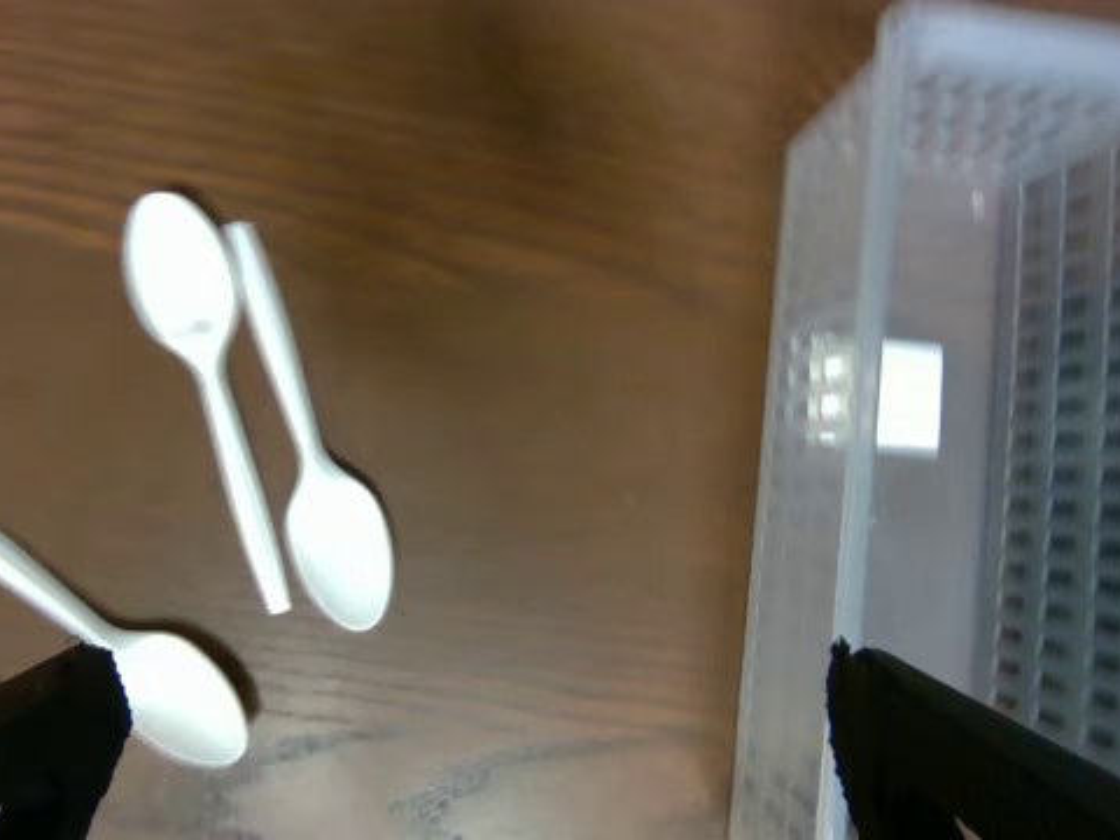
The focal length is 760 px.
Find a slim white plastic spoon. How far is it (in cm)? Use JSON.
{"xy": [178, 278], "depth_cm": 29.3}
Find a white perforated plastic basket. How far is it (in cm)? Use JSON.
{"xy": [983, 512], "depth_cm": 32.5}
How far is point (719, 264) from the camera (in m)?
0.325
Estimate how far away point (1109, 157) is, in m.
0.269
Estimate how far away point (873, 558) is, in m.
0.321
